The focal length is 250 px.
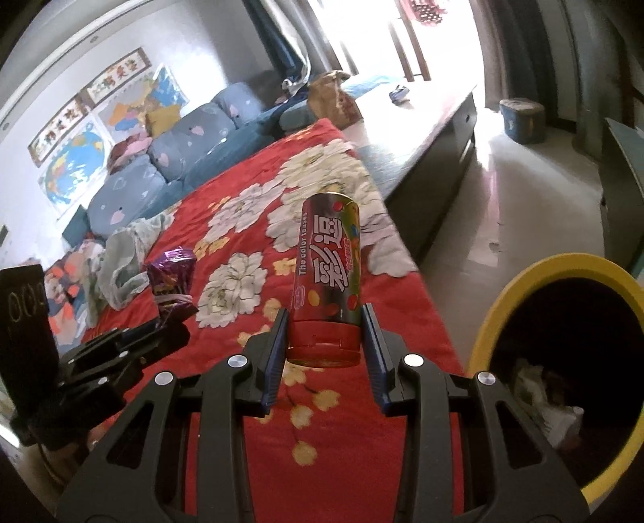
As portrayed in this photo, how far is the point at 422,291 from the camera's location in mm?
170

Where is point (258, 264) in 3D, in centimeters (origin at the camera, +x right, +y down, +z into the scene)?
(-7.2, 1.0, 27.6)

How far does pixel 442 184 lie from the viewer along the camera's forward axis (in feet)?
2.631

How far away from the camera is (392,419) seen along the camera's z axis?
119 millimetres

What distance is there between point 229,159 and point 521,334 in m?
2.070

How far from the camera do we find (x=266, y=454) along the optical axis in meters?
0.128

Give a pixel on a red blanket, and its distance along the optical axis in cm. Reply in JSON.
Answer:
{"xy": [334, 462], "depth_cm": 11.1}

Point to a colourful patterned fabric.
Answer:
(68, 281)

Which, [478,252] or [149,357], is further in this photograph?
[478,252]

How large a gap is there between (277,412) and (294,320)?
9.5cm

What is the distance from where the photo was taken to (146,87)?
1793mm

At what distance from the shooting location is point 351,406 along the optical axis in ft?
0.441

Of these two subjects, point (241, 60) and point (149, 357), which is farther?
point (241, 60)

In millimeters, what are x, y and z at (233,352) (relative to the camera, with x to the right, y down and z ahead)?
(-80, 88, 204)

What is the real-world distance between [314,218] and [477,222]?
1003 millimetres

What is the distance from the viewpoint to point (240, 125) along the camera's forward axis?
7.803 feet

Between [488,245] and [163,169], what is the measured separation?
8.872 ft

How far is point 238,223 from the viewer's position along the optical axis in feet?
1.214
